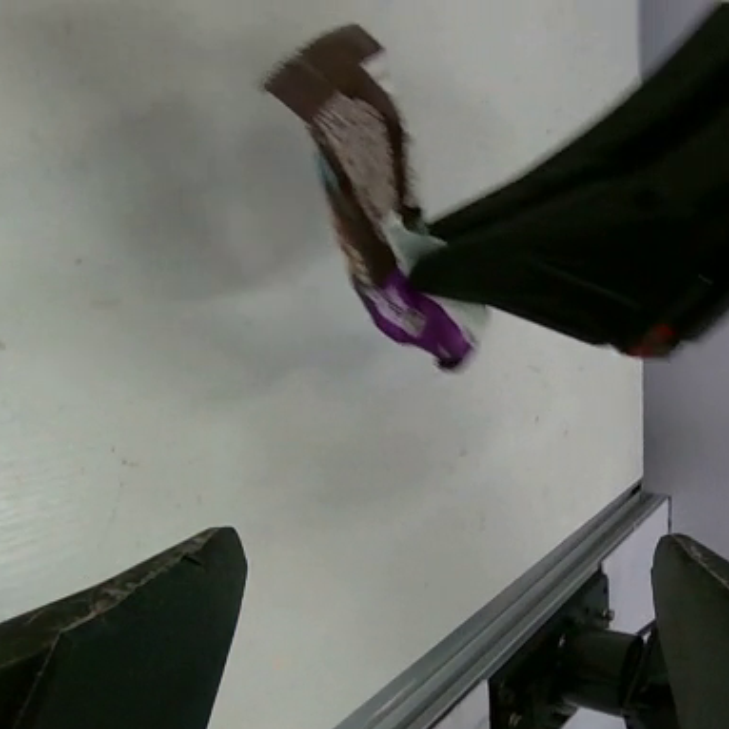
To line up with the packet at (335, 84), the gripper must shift left.
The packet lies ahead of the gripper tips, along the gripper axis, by 0.121 meters.
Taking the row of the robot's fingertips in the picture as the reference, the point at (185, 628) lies below it.
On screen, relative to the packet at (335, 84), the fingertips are lower.
